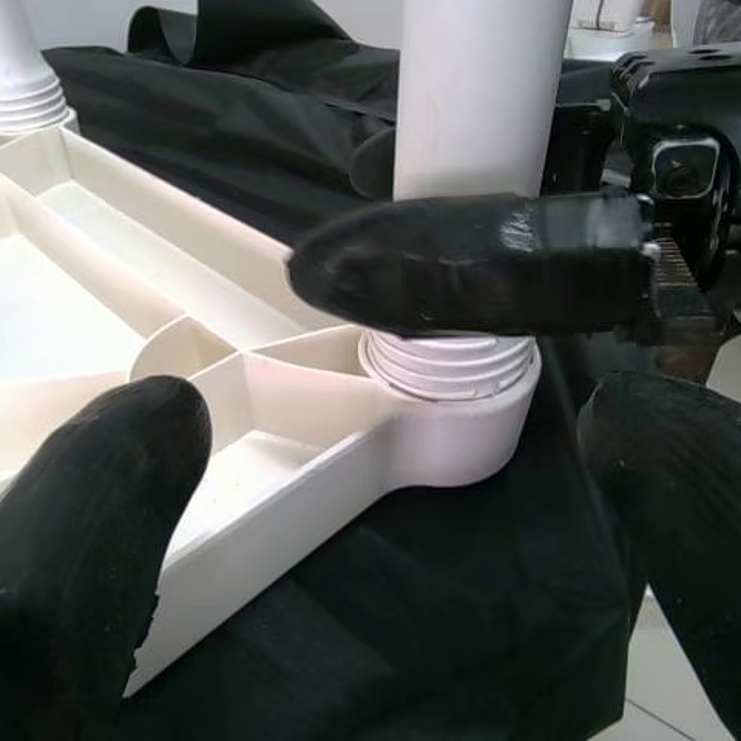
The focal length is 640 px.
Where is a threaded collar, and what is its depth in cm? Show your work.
Pixel: (451, 360)
Opposite edges: (359, 364), (523, 370)
Size in the image = √((523 − 359)² + (370 − 364)²) = 164 px
True size ≈ 4.4 cm
Depth = focal length × true size / size in the image = 640 × 4.4 / 164 = 17.2 cm
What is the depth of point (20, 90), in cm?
30.9
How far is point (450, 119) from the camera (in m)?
0.124
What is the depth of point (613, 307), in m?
0.109
